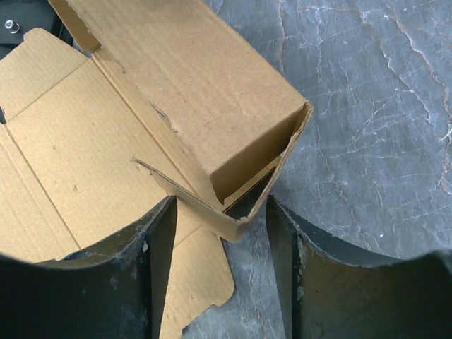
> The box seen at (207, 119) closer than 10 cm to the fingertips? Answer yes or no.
yes
